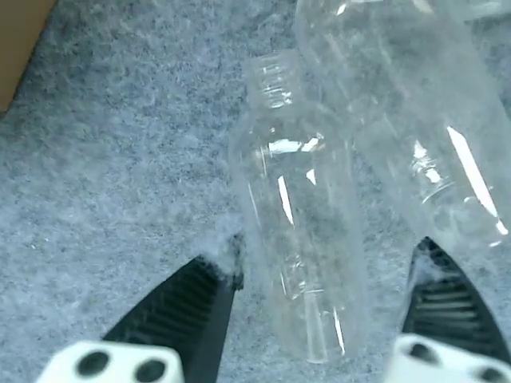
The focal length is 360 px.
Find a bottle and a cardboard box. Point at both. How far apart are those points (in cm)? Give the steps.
Bottle: at (288, 151), depth: about 14.2 cm
Cardboard box: at (21, 16), depth: about 11.3 cm
Difference in the image plane: about 9.5 cm
Depth difference = 14.2 - 11.3 = 2.9 cm
Distance = sqrt(difference in the image plane^2 + depth difference^2) = sqrt(9.5^2 + 2.9^2) = 9.9 cm
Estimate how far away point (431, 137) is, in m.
0.137
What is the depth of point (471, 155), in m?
0.139
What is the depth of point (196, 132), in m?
0.141
